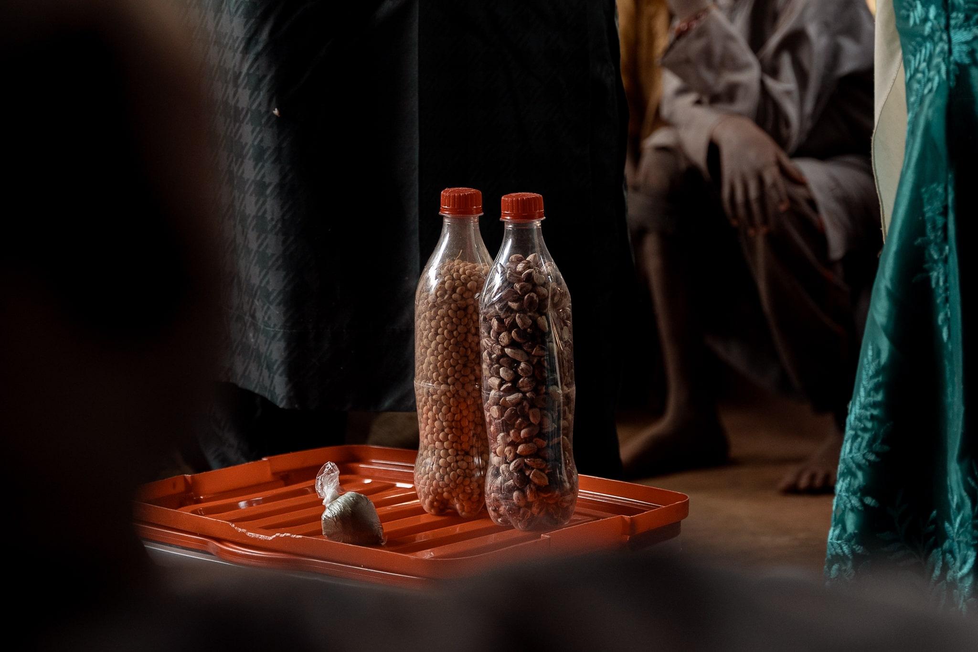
1. Say which is physically larger, the orange plastic tray at <413, 543> or the clear plastic bottle at <529, 377>.
The orange plastic tray
2. 3.4 inches: is the clear plastic bottle at <529, 377> wider than that?
No
3. Compared to 2 inches, is the knotted plastic bag at <346, 511> wider?
No
4. What's the distance to the knotted plastic bag at <346, 511> from the camera position in inches? A rough figure will do. Spell it out.
Forty-one inches
